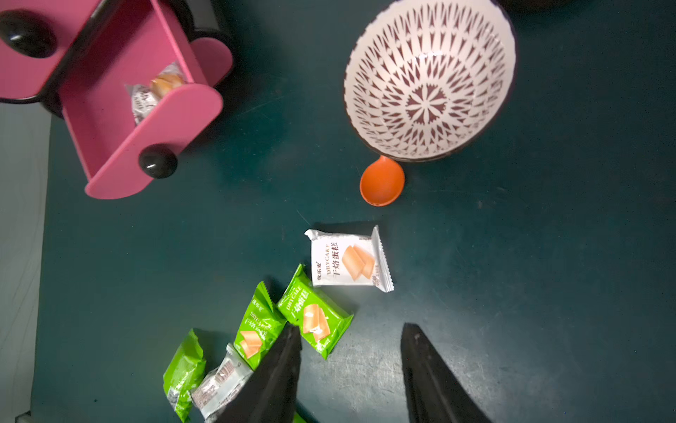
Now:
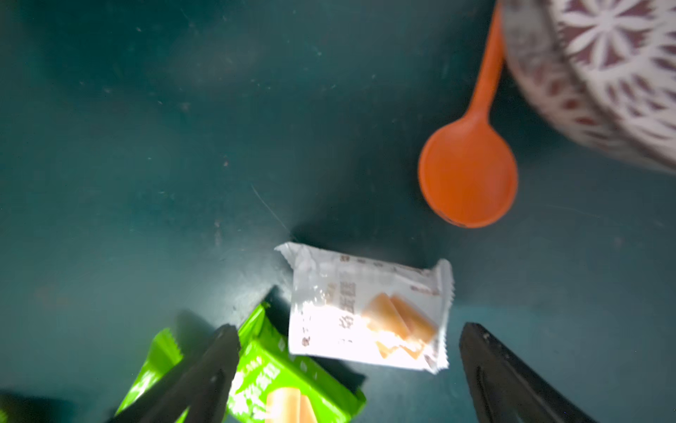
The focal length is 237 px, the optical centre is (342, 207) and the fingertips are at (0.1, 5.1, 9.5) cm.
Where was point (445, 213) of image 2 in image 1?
[370, 202]
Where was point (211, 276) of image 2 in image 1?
[280, 255]
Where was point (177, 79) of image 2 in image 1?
[267, 169]
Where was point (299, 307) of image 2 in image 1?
[315, 259]
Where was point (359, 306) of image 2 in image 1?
[340, 254]
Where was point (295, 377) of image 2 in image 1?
[316, 297]
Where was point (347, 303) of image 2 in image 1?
[335, 254]
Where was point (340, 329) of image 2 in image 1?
[333, 268]
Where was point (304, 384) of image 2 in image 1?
[320, 301]
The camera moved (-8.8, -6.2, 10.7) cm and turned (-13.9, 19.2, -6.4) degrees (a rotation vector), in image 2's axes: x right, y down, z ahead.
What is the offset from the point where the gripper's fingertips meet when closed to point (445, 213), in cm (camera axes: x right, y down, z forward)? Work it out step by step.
Match in image 1: (370, 202)
Lens distortion: small
With the camera's turn undone = (370, 202) rotated by (13.9, -19.2, 6.4) degrees = (293, 141)
Parallax in x = 293 - 445 = -152 px
Pixels from centre = 293 - 342 = -49 px
Depth = (focal length × move right - pixels from centre × move ahead) / parallax = (237 × (-8.8) - (-49) × 10.7) / (-152) = (-2085.6 - (-524.3)) / (-152) = -1561.3 / (-152) = 10.3 cm
Right of the camera = (x - centre x) × depth / focal length = (445 - 342) × 10.3 / 237 = 4.5 cm
Down from the camera = (y - centre y) × depth / focal length = (213 - 207) × 10.3 / 237 = 0.3 cm
From the fingertips = (right, down, depth) - fingertips = (4.5, 0.3, 10.3) - (0.1, 5.1, 9.5) = (4.4, -4.8, 0.8) cm
Would the fingertips close on that exact spot? no
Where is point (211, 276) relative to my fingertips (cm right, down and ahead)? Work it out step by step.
Match in image 1: (280, 255)
Lens distortion: small
With the camera's turn undone = (280, 255) rotated by (13.9, -19.2, 6.4) degrees = (182, 186)
Parallax in y = 186 - 276 = -90 px
Pixels from centre = 186 - 207 = -21 px
Depth = (focal length × move down - pixels from centre × move ahead) / parallax = (237 × (-6.2) - (-21) × 10.7) / (-90) = (-1469.4 - (-224.7)) / (-90) = -1244.7 / (-90) = 13.8 cm
Right of the camera ≈ -7.7 cm
Down from the camera ≈ 3.8 cm
From the fingertips = (right, down, depth) - fingertips = (-7.7, 3.8, 13.8) - (0.1, 5.1, 9.5) = (-7.8, -1.3, 4.3) cm
Would the fingertips close on that exact spot? no
